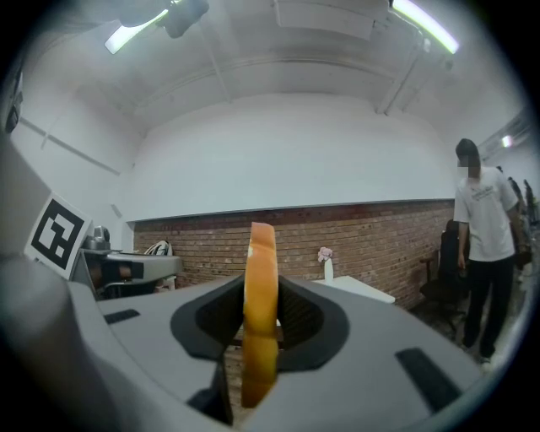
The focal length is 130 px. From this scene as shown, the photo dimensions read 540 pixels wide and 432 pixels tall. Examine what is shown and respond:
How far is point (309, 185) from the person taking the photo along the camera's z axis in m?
1.077

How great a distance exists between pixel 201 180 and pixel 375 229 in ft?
6.021

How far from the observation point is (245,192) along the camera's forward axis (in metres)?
1.109

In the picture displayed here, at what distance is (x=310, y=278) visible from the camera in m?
1.038

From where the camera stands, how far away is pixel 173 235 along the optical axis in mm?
1241

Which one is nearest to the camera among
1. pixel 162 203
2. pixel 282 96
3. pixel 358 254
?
pixel 358 254

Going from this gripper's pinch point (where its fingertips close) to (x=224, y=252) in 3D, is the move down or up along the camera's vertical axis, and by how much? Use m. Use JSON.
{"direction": "down", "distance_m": 0.315}

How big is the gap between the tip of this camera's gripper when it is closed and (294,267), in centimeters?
108.6

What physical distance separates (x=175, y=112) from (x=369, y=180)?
2.785 m

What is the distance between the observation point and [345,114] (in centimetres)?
124.3

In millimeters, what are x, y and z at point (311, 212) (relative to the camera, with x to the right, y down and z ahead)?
(418, -18, 1162)

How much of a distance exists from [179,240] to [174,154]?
1.035 meters

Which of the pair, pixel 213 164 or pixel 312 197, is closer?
pixel 312 197

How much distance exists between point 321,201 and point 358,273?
0.785 metres

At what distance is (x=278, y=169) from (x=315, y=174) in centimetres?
34.3

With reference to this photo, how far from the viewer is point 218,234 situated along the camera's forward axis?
3.931ft

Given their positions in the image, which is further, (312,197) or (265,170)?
(265,170)

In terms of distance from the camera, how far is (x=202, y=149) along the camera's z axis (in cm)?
125.2

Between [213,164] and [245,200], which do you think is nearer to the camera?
[245,200]

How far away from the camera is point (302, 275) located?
1051 millimetres

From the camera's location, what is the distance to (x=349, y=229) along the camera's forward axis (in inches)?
43.03

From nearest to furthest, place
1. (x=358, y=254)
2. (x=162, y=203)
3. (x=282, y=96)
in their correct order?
1. (x=358, y=254)
2. (x=162, y=203)
3. (x=282, y=96)

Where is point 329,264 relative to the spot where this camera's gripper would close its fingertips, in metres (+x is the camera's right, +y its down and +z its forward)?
(0.523, 0.365, 0.851)

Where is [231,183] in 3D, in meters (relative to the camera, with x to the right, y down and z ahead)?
(-0.329, -0.283, 1.137)

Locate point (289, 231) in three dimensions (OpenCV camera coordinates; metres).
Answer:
(0.205, 0.159, 1.145)

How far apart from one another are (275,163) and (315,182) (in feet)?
1.355

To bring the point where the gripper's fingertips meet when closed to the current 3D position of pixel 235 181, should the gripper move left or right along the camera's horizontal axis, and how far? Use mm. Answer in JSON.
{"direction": "left", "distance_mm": 282}
